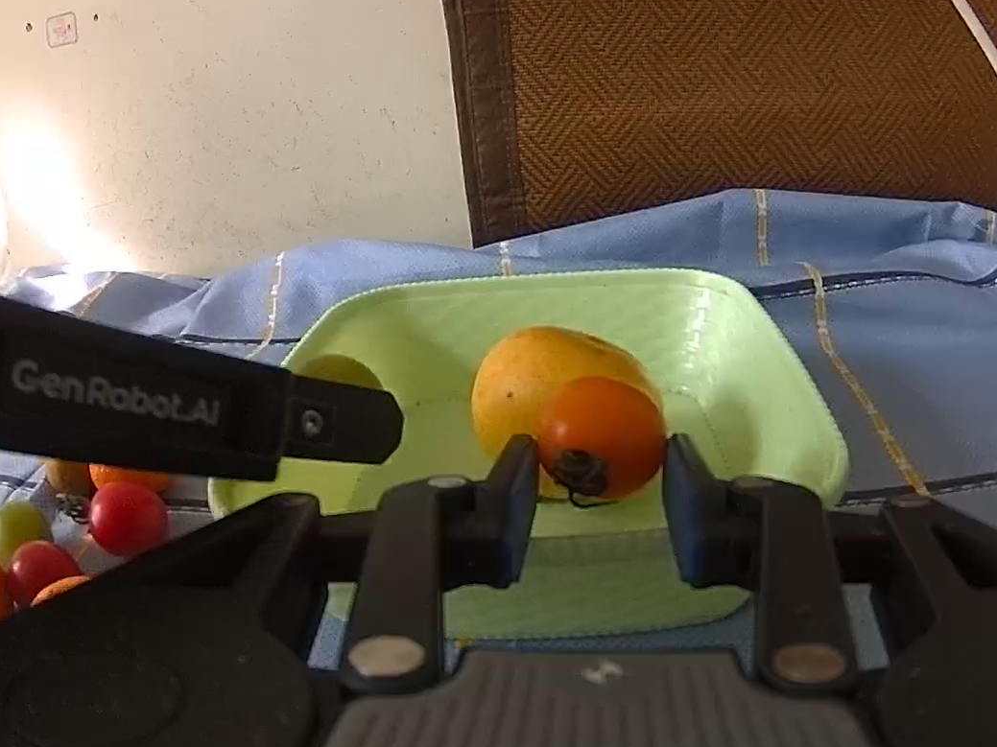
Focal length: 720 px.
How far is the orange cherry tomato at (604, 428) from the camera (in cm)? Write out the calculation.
True size ≈ 2.4 cm
Edges: (586, 499), (616, 381)
Size in pixels = √((616 - 586)² + (499 - 381)²) = 122 px
Depth = focal length · true size / size in pixels = 720 · 2.4 / 122 = 14.2 cm
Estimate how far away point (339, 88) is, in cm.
42.6
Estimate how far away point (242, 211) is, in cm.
46.0
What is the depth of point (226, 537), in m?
0.076
